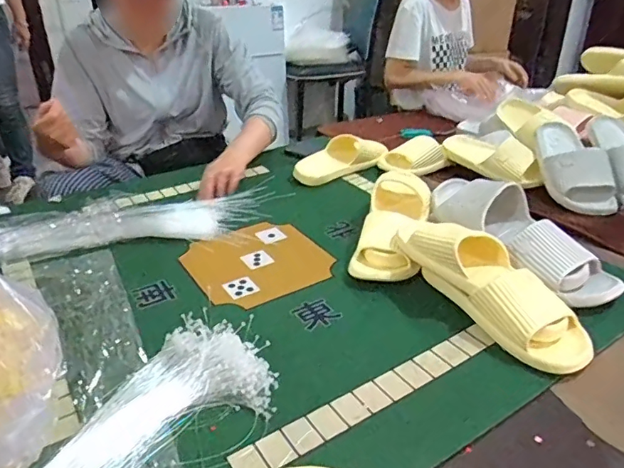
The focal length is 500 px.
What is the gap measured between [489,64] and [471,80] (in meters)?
0.101

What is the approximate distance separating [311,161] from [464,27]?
3.802 ft

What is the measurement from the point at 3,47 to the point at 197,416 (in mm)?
2325

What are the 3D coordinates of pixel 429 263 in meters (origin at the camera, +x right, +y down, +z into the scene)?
(0.165, 0.042, 0.697)

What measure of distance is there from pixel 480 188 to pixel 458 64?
4.058 ft

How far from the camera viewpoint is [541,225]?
0.759 meters

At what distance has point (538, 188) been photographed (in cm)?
101.4

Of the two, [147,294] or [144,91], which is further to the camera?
[144,91]

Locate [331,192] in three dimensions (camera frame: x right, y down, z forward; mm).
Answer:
(40, -87, 1044)

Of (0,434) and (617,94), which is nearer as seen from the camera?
(0,434)

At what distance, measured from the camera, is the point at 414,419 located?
0.533 meters

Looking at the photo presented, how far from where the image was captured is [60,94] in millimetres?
1283

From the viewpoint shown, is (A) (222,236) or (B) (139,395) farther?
(A) (222,236)

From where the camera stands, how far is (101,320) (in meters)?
0.673

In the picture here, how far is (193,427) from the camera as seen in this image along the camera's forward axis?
51.7cm

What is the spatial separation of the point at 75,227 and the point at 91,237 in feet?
0.129

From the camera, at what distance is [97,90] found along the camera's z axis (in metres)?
1.260

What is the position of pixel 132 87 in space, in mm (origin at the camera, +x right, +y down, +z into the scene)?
(-450, -369, 1248)

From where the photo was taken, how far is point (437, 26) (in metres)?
1.696

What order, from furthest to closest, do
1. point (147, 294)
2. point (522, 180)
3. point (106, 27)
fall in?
point (106, 27) → point (522, 180) → point (147, 294)

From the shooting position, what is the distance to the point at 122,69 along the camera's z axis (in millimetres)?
1227

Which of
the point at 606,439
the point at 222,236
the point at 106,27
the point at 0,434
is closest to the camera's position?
the point at 0,434

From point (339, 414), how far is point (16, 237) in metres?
0.625
